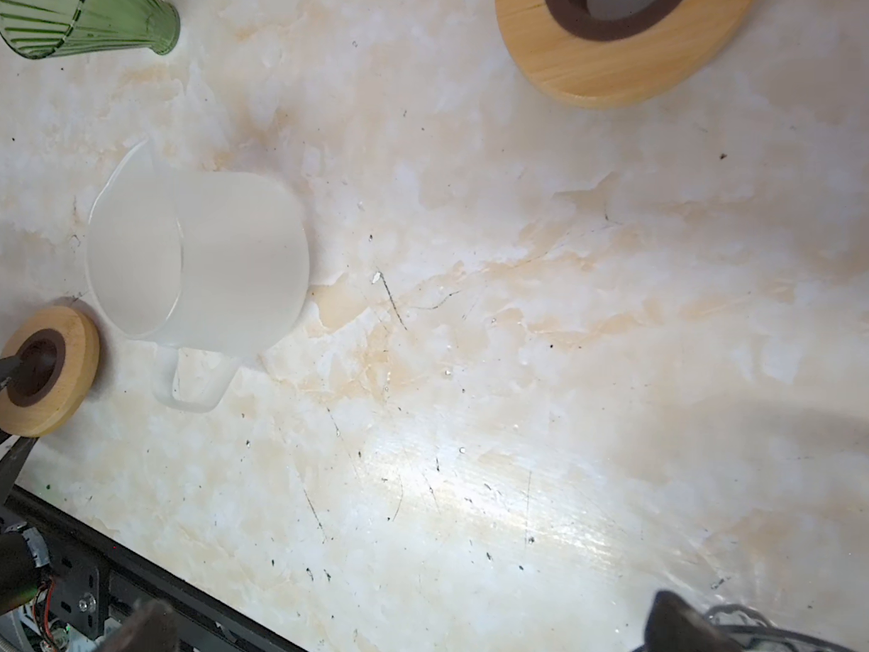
> A tray lid slides in from the camera's right side. Which is hidden first: the round wooden collar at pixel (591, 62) or the frosted white cup?
the round wooden collar
> Would you disagree or agree with calling it a mistake to say the frosted white cup is left of the gripper from the camera's view?
disagree
> If a wipe transition reveals the image starting from the left edge, is the gripper revealed before or after the round wooden collar?
before
